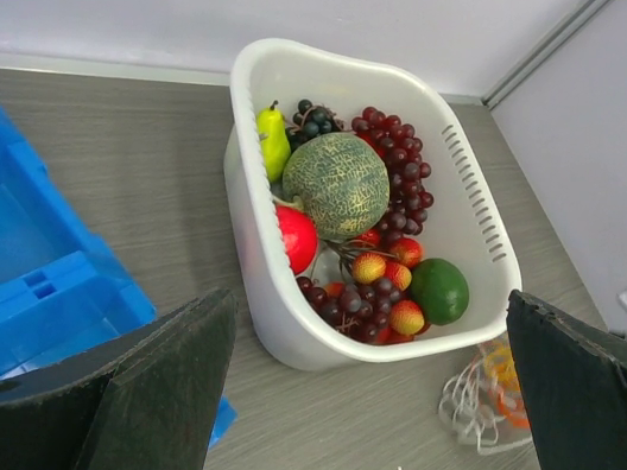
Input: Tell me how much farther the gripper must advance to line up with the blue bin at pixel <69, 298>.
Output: 9.3cm.
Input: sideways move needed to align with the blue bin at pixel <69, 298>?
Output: Left by 21.0cm.
